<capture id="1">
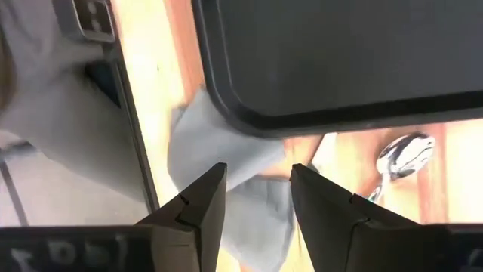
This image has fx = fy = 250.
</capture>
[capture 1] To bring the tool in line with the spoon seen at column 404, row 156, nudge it right.
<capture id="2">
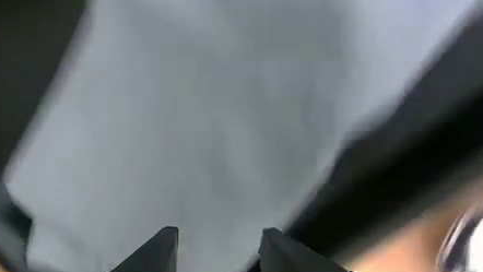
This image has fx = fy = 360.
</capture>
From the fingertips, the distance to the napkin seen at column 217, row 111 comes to 0.07 m.
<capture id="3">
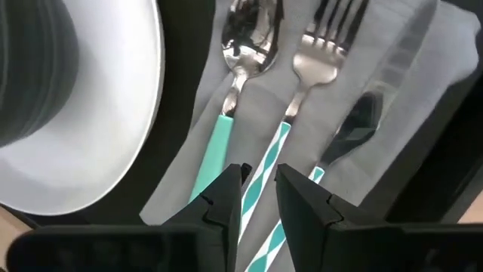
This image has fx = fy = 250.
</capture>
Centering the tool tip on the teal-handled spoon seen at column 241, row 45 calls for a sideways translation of 0.01 m left.
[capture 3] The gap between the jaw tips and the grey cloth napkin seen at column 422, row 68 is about 0.11 m.
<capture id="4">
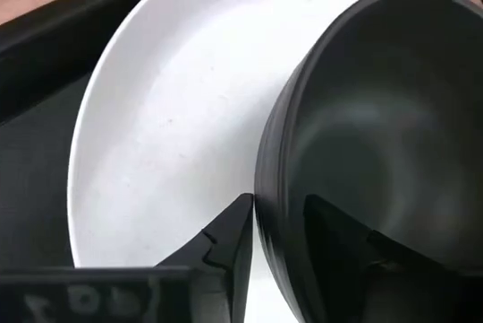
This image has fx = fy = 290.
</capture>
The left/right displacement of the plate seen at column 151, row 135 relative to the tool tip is 0.06 m left.
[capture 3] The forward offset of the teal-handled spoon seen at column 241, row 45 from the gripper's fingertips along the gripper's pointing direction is 0.07 m.
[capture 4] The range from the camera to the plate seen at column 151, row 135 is 0.13 m.
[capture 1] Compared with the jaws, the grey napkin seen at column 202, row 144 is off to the left.
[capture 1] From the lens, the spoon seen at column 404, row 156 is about 0.24 m away.
